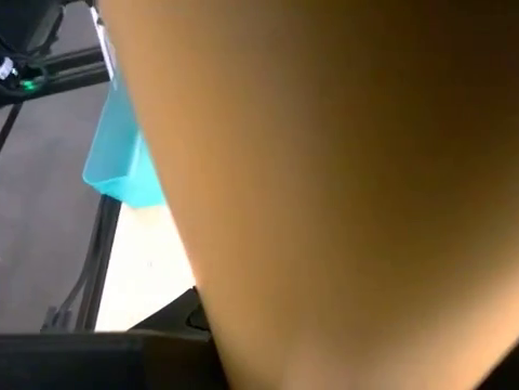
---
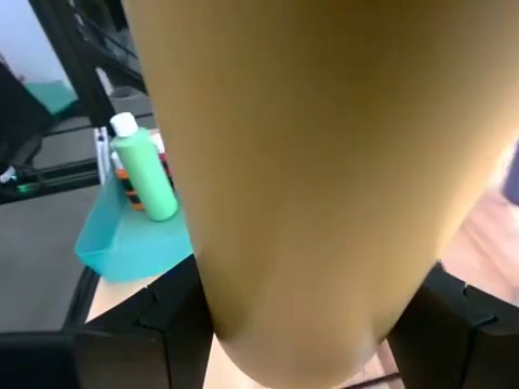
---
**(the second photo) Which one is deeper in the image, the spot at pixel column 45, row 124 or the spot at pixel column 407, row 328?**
The spot at pixel column 45, row 124 is further.

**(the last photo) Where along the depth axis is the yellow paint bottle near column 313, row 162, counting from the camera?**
Around 0.041m.

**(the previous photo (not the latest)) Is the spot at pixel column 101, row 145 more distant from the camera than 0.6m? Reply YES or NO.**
NO

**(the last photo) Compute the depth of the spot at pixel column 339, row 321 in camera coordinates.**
It's about 0.065m away.

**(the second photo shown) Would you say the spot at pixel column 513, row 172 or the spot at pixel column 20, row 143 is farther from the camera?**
Looks like the spot at pixel column 20, row 143.

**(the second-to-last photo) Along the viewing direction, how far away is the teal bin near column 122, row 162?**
Roughly 0.434m.

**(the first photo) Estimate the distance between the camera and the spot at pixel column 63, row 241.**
Its depth is about 1.553m.

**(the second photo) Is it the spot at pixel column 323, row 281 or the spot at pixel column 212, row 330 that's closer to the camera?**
The spot at pixel column 323, row 281 is nearer the lens.

